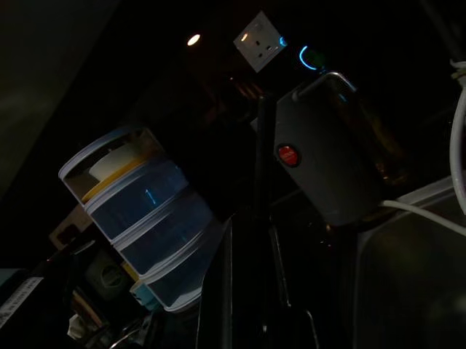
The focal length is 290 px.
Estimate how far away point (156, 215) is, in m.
0.627
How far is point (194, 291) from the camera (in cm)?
65.1
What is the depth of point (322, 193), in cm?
49.5
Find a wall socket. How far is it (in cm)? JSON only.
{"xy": [259, 43], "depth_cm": 57.5}
